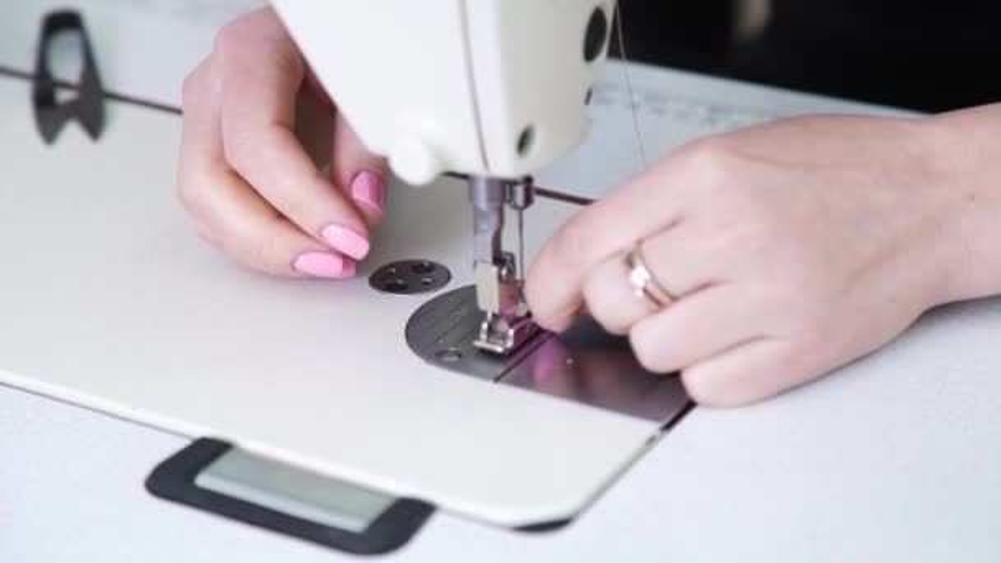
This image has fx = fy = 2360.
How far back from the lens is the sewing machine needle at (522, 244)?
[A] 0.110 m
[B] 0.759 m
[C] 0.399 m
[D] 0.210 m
B
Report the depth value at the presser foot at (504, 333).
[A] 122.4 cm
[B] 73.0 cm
B
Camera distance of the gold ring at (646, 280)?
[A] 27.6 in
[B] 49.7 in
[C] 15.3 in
A
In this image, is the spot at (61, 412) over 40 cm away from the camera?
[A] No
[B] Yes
B
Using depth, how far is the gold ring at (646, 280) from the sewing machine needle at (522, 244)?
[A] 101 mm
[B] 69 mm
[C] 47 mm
B
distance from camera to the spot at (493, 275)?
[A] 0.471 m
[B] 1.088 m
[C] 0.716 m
C
